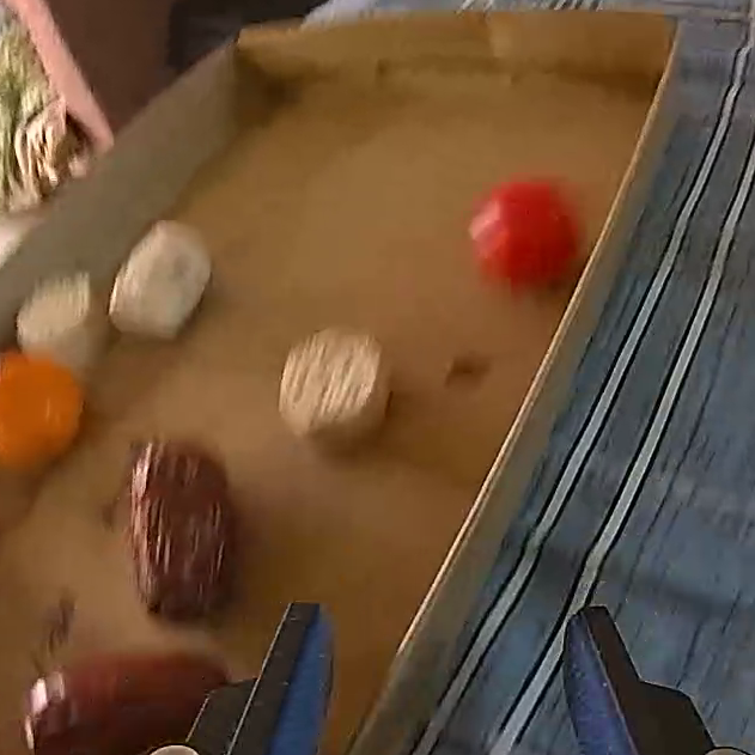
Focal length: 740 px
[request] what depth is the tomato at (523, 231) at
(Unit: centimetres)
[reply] 18 cm.
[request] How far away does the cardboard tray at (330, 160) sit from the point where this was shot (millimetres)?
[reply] 263 mm.
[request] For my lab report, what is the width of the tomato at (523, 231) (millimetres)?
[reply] 28 mm.
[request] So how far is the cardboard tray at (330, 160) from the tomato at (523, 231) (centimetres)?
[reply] 11 cm.
